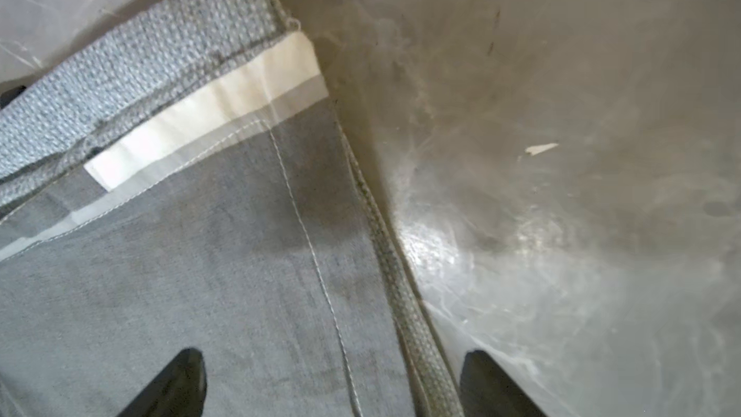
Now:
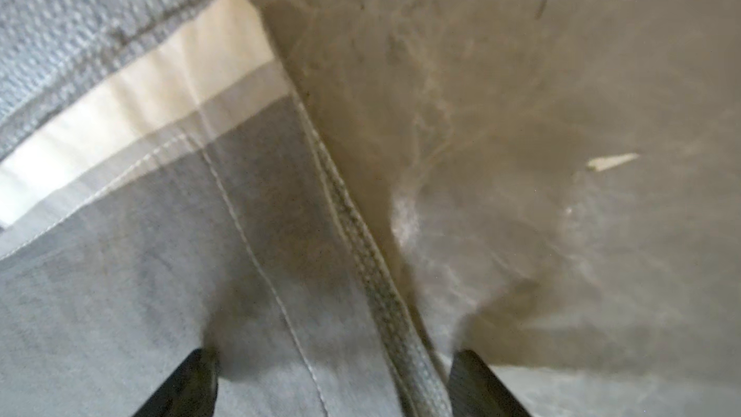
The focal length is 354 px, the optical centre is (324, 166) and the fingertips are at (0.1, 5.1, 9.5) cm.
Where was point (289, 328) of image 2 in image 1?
[316, 267]
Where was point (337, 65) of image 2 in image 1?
[358, 81]
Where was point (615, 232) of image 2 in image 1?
[545, 198]
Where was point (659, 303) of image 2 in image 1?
[579, 251]
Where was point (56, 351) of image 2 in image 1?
[117, 303]
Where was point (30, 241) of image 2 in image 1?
[122, 204]
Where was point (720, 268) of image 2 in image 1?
[616, 224]
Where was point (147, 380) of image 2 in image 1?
[195, 324]
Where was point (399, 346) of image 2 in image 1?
[395, 291]
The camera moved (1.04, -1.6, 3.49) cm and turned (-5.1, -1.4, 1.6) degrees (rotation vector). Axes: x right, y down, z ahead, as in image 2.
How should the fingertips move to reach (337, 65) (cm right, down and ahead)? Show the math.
Match in image 1: (358, 81)
Lens distortion: small
Without the rotation = (358, 81) rotated by (5.1, 1.4, -1.6) degrees = (365, 46)
Disparity in x = 365 - 337 = 28 px
Pixels from centre = 365 - 324 = 41 px
Depth = (focal length * move right - pixels from centre * move ahead) / disparity = (354 * 1.04 - 41 * 3.49) / 28 = (368.16 - 143.09) / 28 = 225.07 / 28 = 8.0 cm
Right of the camera: about 0.3 cm
Down from the camera: about -2.1 cm
Offset = (right, down, depth) - fingertips = (0.3, -2.1, 8.0) - (0.1, 5.1, 9.5) = (0.2, -7.2, -1.5) cm
If I closed now, would that point be between the fingertips? no
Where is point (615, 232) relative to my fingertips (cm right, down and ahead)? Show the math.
Match in image 1: (545, 198)
Lens distortion: small
Without the rotation = (545, 198) rotated by (5.1, 1.4, -1.6) degrees = (557, 160)
Disparity in y = 160 - 232 = -72 px
Pixels from centre = 160 - 166 = -6 px
Depth = (focal length * move down - pixels from centre * move ahead) / disparity = (354 * (-1.6) - (-6) * 3.49) / (-72) = (-566.4 - (-20.94)) / (-72) = -545.46 / (-72) = 7.6 cm
Right of the camera = (x - centre x) * depth / focal length = (615 - 324) * 7.6 / 354 = 6.2 cm
Down from the camera = (y - centre y) * depth / focal length = (232 - 166) * 7.6 / 354 = 1.4 cm
Offset = (right, down, depth) - fingertips = (6.2, 1.4, 7.6) - (0.1, 5.1, 9.5) = (6.1, -3.7, -1.9) cm
If I closed now, would that point be between the fingertips? no
